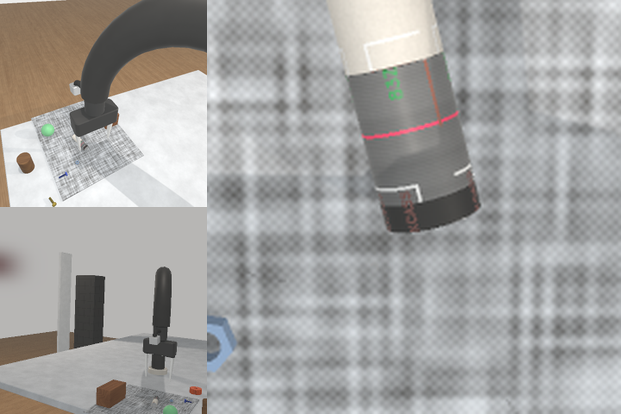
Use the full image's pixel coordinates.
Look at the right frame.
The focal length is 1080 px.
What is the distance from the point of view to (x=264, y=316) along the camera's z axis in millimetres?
216

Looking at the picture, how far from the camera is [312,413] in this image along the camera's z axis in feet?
0.724

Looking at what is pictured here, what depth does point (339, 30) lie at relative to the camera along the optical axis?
0.189 m

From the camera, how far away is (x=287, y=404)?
0.723 ft

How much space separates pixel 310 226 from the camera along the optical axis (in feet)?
0.696
